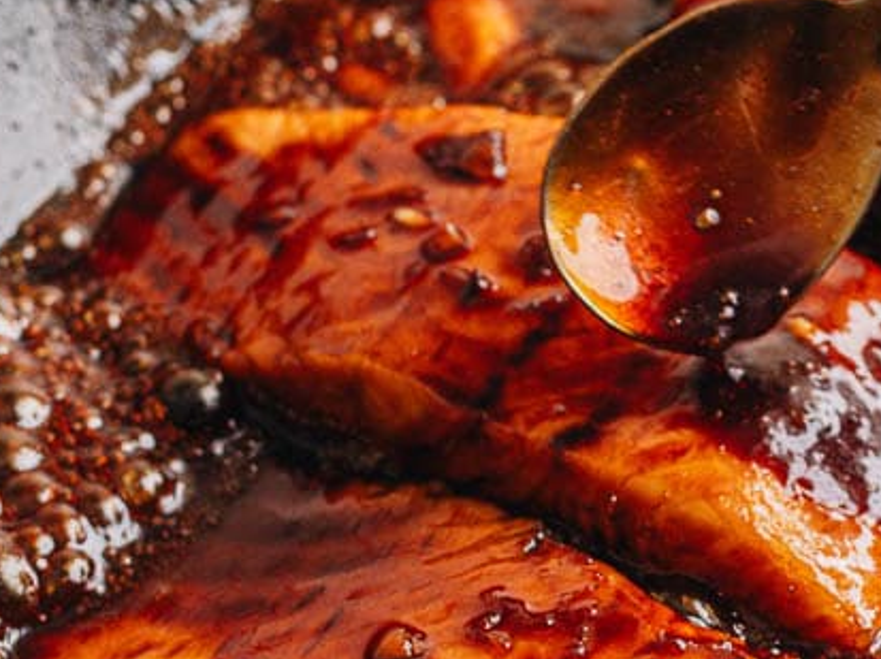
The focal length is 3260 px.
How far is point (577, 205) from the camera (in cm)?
41.6
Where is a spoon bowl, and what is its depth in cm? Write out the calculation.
Location: (722, 167)
Edge pixels: (591, 310), (865, 15)
Span in the image = √((865 − 591)² + (310 − 15)²) = 403 px
True span ≈ 5.2 cm
Distance from the camera = focal length × true span / span in the image = 3260 × 5.2 / 403 = 42.1 cm
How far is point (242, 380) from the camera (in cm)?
42.2
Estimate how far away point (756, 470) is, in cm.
39.6
